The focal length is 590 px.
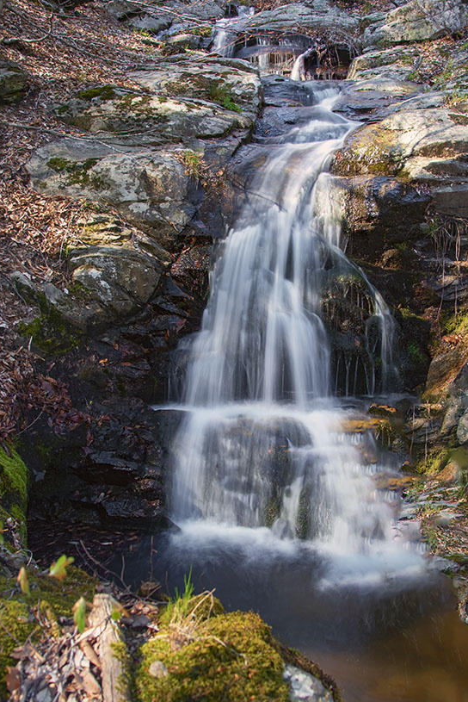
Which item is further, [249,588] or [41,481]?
[41,481]

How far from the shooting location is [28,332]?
6387mm

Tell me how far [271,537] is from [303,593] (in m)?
0.98

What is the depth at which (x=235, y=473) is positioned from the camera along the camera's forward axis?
641 cm

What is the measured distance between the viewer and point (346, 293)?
25.7ft

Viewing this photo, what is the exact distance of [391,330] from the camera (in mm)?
7771

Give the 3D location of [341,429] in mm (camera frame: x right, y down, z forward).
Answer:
(1242, 897, 6672)

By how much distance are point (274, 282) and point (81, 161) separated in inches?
119

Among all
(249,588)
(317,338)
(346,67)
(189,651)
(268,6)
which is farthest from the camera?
(268,6)

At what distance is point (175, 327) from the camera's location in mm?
7396

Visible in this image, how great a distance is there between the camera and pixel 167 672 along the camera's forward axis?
217 centimetres

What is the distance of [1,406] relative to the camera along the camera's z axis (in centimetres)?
570

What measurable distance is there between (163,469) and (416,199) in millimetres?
4700

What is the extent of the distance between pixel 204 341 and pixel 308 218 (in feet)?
7.78

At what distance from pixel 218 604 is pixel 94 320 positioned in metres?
4.74

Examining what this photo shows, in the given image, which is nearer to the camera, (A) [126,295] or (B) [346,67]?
(A) [126,295]

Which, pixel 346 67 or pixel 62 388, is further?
pixel 346 67

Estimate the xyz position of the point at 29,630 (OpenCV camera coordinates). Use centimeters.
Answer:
(-77, 106, 230)

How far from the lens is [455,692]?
3832 millimetres

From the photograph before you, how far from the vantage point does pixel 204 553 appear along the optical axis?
5.77 meters

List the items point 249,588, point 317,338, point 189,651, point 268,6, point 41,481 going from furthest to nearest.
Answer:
point 268,6, point 317,338, point 41,481, point 249,588, point 189,651

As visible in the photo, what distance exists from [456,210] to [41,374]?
550 centimetres

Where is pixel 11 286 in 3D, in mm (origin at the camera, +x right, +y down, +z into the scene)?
(-2396, -699, 6523)
